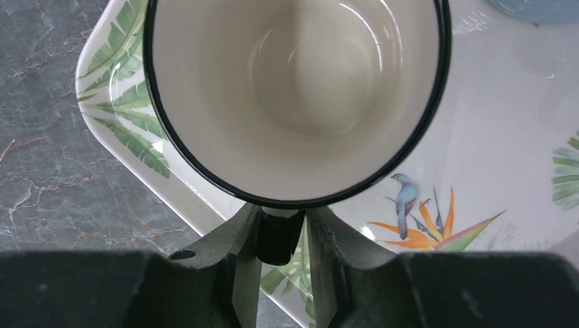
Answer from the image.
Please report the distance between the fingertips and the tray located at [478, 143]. approx 11.7cm
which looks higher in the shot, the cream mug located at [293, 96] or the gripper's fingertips the cream mug located at [293, 96]
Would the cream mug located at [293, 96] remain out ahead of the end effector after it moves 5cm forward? no
